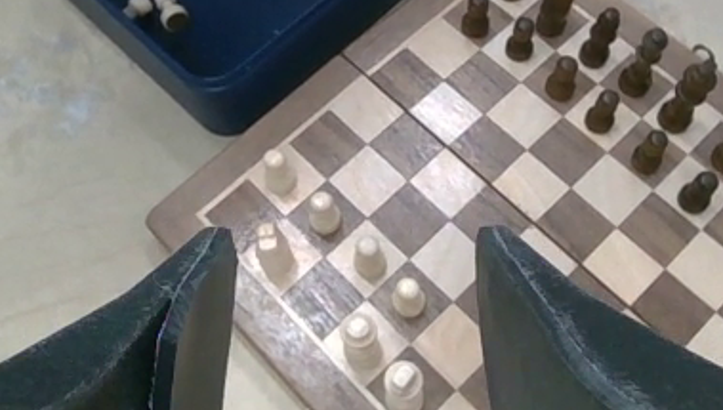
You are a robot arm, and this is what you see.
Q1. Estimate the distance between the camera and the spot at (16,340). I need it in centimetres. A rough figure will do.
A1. Around 44 cm.

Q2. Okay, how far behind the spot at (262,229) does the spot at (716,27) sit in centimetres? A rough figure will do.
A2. Around 10 cm.

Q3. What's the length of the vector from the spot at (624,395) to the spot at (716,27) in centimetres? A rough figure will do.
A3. Around 48 cm.

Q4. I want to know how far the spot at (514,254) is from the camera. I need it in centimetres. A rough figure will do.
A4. Around 12 cm.

